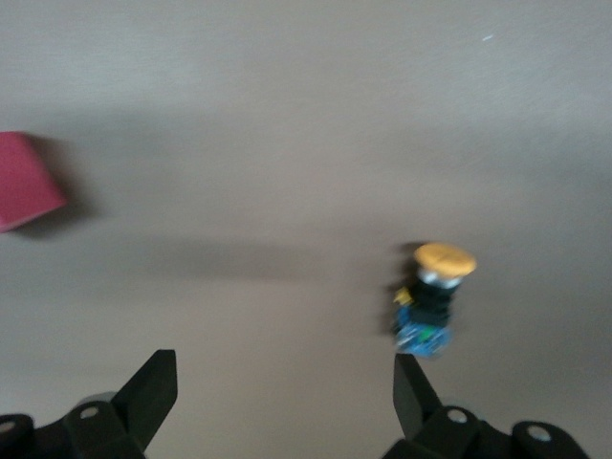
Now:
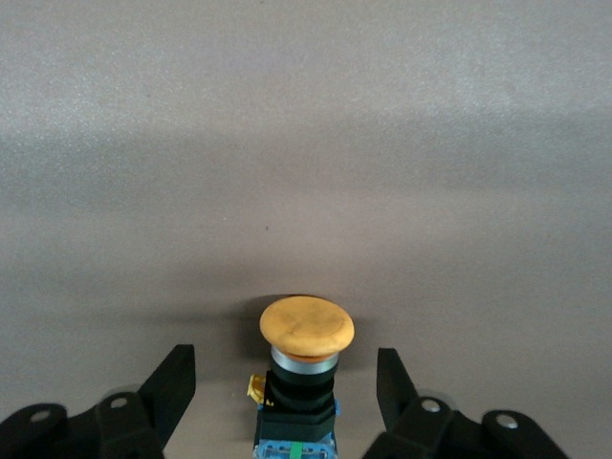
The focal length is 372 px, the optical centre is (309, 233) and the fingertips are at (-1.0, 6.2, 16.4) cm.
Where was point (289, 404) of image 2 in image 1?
[426, 304]
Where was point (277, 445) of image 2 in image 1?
[413, 329]
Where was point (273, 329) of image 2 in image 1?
[429, 257]
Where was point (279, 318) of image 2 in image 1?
[434, 252]
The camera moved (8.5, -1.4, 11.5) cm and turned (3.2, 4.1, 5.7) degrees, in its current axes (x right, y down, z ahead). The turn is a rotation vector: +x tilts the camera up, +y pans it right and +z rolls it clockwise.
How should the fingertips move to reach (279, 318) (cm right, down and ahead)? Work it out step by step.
Same point in image 1: (434, 252)
Lens distortion: small
With the camera's turn undone = (434, 252) rotated by (-3.2, -4.1, -5.7) degrees = (408, 261)
Parallax in x = 408 − 279 = 129 px
Pixels from centre = 408 − 309 = 99 px
Depth = (focal length × move right − pixels from centre × move ahead) ÷ parallax = (372 × 8.5 − 99 × 11.5) ÷ 129 = (3162 − 1138.5) ÷ 129 = 2023.5 ÷ 129 = 15.7 cm
Right of the camera = (x − centre x) × depth ÷ focal length = (279 − 309) × 15.7 ÷ 372 = -1.3 cm
Down from the camera = (y − centre y) × depth ÷ focal length = (318 − 233) × 15.7 ÷ 372 = 3.6 cm
Offset = (right, down, depth) − fingertips = (-1.3, 3.6, 15.7) − (-1.0, 6.2, 16.4) = (-0.3, -2.6, -0.7) cm
Is that point where the fingertips would close? no
